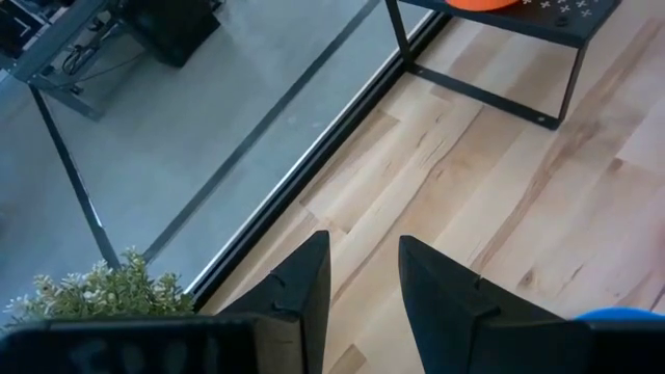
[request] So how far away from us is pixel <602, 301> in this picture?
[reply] 290 mm
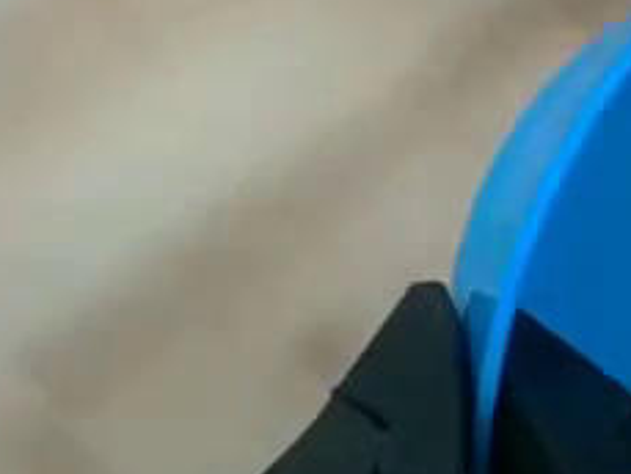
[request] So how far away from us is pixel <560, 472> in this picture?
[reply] 65 mm
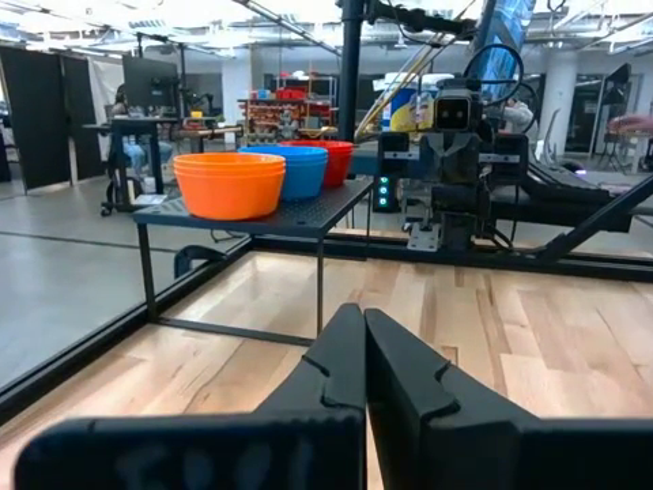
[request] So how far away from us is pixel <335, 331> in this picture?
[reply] 90 mm
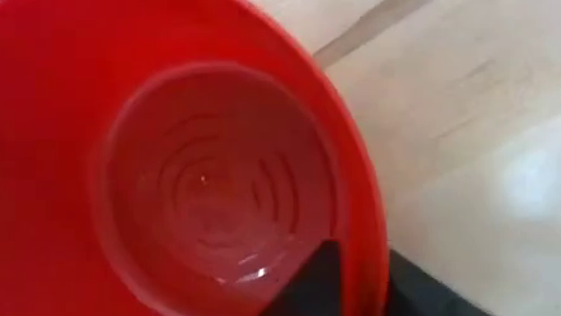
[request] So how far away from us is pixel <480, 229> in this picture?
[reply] 110 mm
